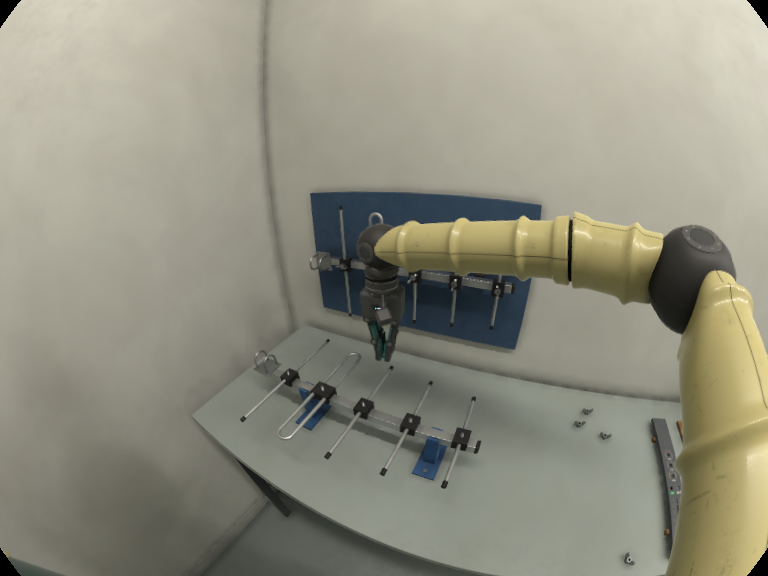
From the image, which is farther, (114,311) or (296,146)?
(296,146)

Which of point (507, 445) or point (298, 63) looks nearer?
point (507, 445)

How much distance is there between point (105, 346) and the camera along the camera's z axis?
0.44 metres

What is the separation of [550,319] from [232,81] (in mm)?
1168

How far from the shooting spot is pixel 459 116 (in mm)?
549

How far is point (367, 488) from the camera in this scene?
0.47m

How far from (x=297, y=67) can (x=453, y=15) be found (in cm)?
48.8

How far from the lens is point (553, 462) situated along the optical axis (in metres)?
0.47

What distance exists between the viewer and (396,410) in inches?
26.55

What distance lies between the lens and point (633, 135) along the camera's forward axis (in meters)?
0.38

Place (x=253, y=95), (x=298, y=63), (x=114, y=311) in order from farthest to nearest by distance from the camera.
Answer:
(x=253, y=95) → (x=298, y=63) → (x=114, y=311)

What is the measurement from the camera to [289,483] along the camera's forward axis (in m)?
0.47

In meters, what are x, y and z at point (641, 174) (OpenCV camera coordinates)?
(0.580, -0.255, 0.401)

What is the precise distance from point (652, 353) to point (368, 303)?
812 mm

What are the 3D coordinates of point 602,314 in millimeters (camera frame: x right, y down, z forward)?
(567, 69, 569)

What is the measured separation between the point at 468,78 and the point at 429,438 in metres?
0.78

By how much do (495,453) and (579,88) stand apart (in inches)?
33.23

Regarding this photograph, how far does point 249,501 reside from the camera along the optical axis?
0.93 metres

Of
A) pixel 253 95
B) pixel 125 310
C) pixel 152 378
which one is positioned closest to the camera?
pixel 125 310

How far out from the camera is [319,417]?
0.65m

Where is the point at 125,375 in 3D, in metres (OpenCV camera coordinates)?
(-0.688, 0.233, 0.491)

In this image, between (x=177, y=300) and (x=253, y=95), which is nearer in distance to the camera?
(x=177, y=300)

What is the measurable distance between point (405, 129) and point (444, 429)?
743mm
